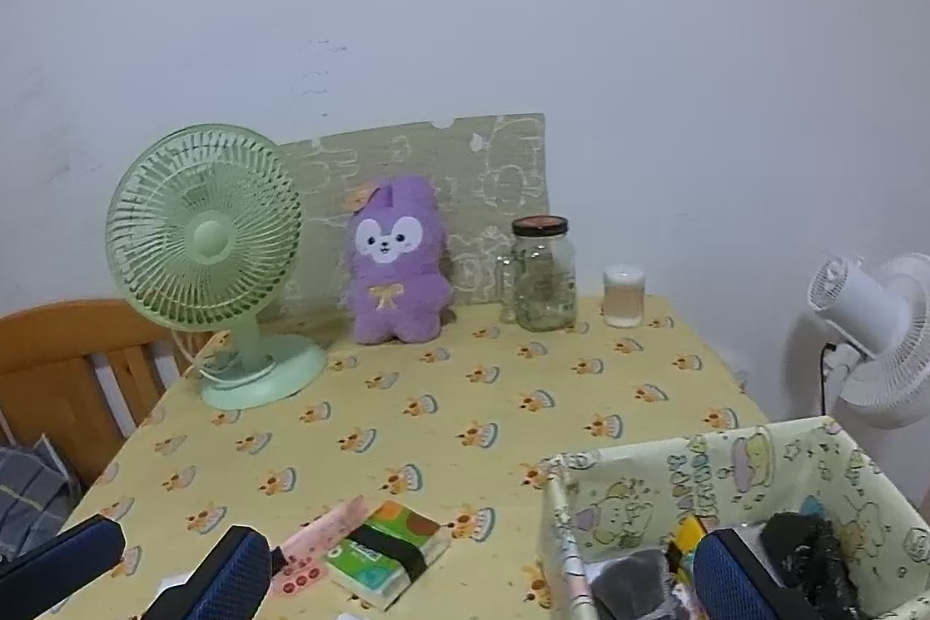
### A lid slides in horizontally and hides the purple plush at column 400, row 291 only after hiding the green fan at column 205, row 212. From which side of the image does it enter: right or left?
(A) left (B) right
A

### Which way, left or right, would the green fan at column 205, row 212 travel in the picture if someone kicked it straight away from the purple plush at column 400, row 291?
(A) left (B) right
A

